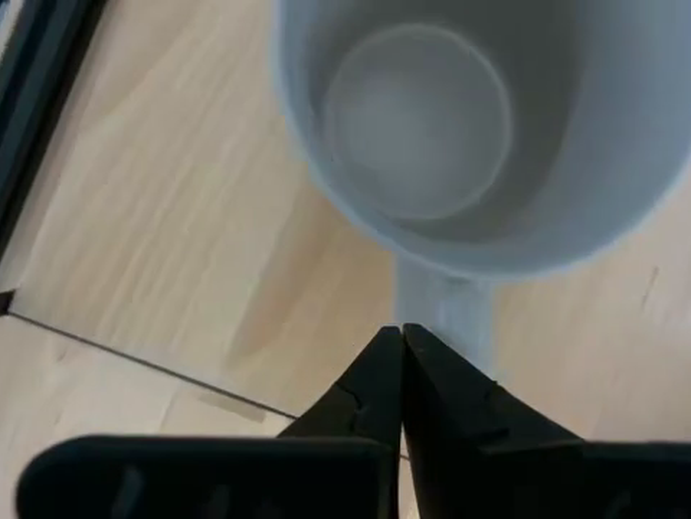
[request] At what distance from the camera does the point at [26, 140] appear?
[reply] 0.210 metres
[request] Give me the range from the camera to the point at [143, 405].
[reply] 0.226 metres
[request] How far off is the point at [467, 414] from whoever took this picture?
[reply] 0.064 metres
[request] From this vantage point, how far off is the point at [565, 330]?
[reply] 0.251 metres
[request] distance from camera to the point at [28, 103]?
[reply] 0.207 metres
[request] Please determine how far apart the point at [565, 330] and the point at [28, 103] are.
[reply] 0.284 metres
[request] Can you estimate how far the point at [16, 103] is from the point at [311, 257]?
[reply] 0.147 metres
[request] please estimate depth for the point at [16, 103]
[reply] 0.207 metres
